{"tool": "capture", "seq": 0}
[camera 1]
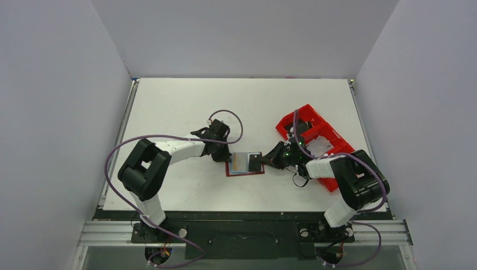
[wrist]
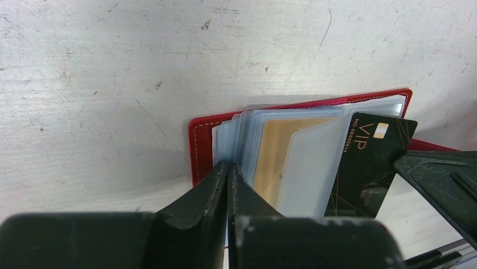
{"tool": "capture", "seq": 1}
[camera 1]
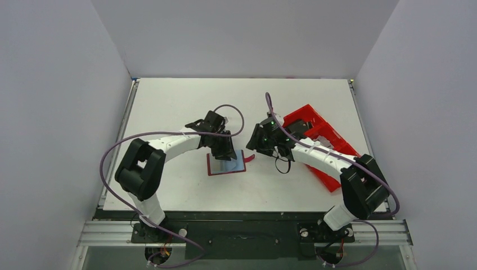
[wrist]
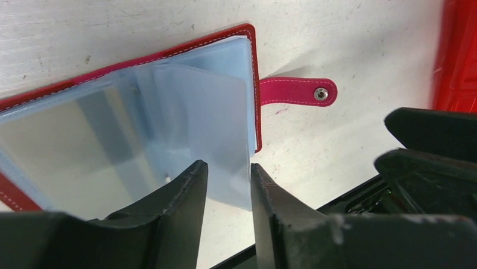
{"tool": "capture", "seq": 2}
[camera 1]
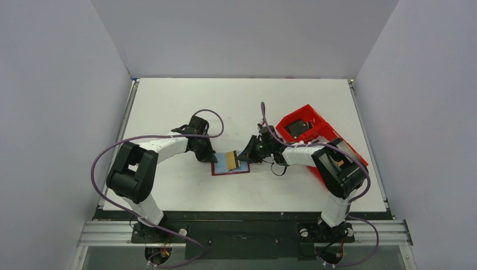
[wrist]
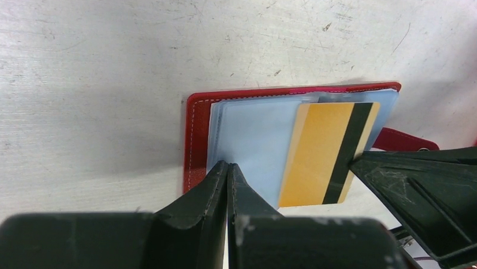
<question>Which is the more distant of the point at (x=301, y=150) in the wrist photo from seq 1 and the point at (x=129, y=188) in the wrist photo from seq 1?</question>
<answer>the point at (x=301, y=150) in the wrist photo from seq 1</answer>
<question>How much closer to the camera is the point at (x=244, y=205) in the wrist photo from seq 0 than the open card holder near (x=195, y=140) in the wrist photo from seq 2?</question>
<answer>2.2 in</answer>
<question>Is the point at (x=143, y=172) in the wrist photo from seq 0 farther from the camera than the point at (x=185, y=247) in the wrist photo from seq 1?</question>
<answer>yes</answer>
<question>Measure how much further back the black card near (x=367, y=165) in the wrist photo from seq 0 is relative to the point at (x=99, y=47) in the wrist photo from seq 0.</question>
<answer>3.4 in</answer>
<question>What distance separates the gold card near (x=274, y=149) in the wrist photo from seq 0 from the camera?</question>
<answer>6.0 in</answer>
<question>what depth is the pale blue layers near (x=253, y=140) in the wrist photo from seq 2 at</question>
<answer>5.9 in</answer>
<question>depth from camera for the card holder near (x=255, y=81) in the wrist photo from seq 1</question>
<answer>6.9 in</answer>
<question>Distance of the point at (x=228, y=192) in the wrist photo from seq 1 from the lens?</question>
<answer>7.2 in</answer>
